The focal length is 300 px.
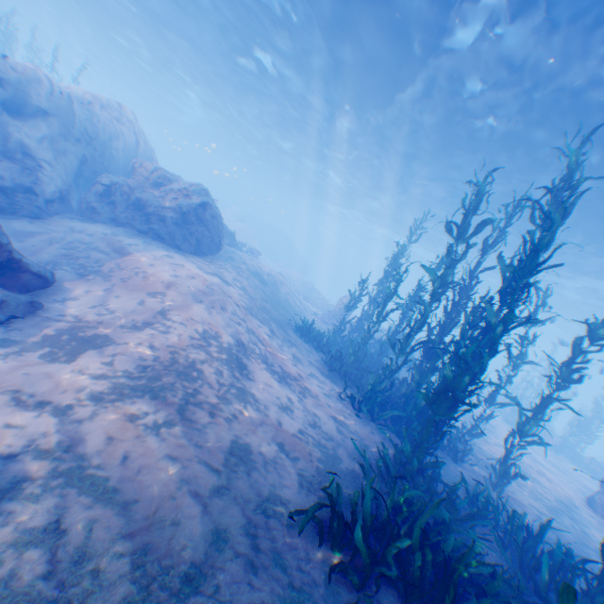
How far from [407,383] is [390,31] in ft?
45.5

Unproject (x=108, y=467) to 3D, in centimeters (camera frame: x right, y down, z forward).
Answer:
(-223, 190, 347)

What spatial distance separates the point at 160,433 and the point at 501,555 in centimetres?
607

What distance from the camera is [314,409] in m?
6.86

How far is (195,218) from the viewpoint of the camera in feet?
41.5

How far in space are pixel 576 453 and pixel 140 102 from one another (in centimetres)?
6522

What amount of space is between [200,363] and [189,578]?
339 cm

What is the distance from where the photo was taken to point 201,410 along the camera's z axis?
4754 millimetres

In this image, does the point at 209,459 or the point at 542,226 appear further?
the point at 542,226

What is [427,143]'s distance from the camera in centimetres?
1805

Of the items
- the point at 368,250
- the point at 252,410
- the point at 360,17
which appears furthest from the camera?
the point at 368,250

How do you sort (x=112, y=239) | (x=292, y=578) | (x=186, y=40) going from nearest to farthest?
(x=292, y=578) → (x=112, y=239) → (x=186, y=40)

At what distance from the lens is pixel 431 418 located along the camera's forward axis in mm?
5910

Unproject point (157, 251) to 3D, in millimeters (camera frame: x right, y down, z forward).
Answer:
(-4793, -1671, 9992)

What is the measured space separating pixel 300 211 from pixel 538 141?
51969mm

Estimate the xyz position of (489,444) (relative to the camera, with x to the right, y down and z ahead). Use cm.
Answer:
(747, 567, 1205)

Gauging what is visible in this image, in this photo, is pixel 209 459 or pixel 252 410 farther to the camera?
pixel 252 410

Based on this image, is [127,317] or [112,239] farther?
[112,239]

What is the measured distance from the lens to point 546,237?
5.92 m

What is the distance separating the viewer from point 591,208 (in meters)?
15.8

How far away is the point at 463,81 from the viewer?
1265 cm

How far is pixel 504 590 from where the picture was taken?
3969 millimetres

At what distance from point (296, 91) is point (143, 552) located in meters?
23.8
